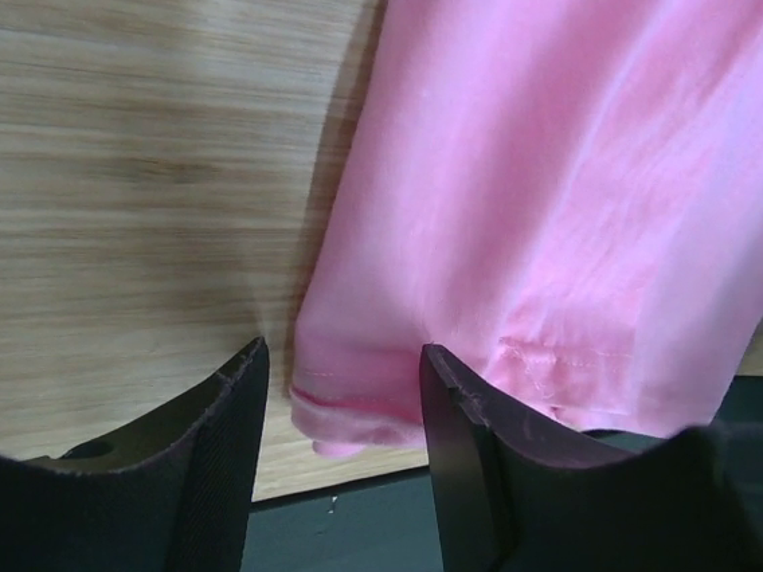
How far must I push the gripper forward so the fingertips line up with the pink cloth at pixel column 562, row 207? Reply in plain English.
Ignoring sideways offset, the pink cloth at pixel column 562, row 207 is ahead of the fingertips along the gripper's axis by 4.0 cm.
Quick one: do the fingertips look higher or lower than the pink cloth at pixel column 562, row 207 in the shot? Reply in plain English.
The fingertips are lower in the shot.
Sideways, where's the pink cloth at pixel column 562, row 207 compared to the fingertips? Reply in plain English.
Laterally, the pink cloth at pixel column 562, row 207 lies away from the gripper tips by 6.6 cm to the right.
